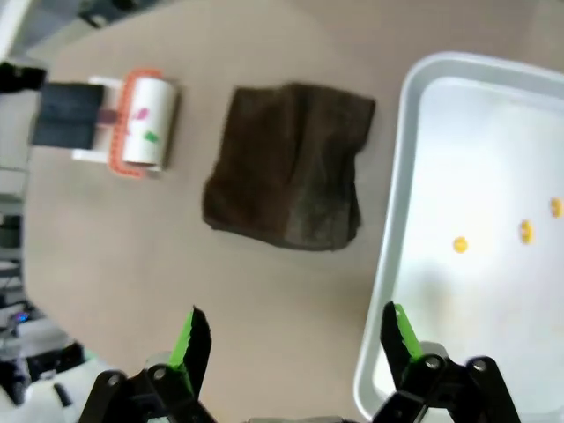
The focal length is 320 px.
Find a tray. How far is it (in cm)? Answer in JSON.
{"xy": [476, 150], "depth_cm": 25.3}
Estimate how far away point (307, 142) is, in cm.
29.7
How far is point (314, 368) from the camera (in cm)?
31.2
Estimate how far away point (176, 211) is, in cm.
38.5
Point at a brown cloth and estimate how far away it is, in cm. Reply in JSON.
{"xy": [286, 162], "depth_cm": 30.8}
